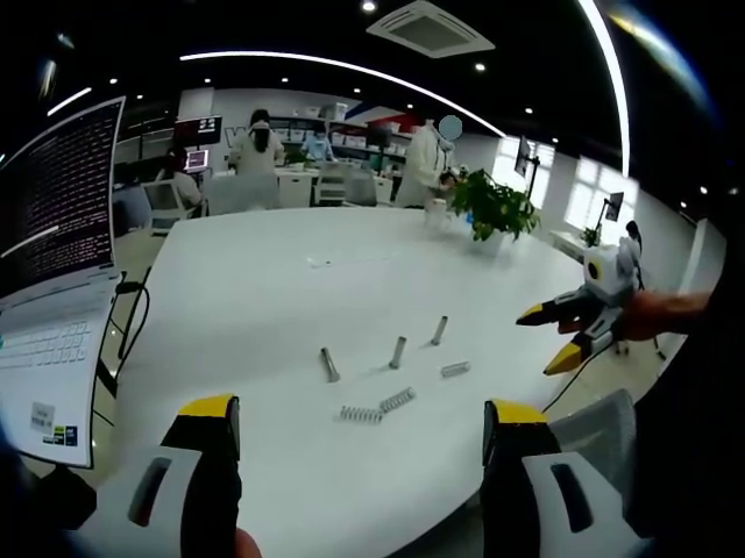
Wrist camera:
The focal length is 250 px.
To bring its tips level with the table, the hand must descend 18 centimetres.
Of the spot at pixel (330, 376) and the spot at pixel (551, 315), the spot at pixel (330, 376) is lower.
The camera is 28 centimetres above the table.
